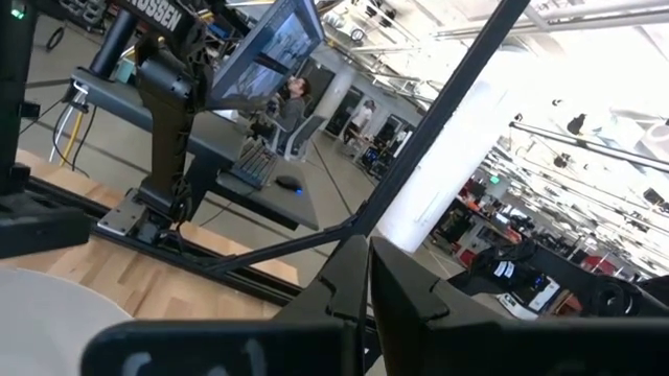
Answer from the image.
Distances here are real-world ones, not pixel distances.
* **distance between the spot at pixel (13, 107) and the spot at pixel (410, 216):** 406 cm
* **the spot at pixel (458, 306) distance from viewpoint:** 6 cm
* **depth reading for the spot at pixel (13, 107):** 20 cm
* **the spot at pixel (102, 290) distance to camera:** 51 cm
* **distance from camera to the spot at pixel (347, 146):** 508 cm
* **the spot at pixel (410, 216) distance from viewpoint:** 410 cm
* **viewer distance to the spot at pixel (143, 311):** 52 cm
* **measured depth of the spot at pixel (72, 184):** 67 cm
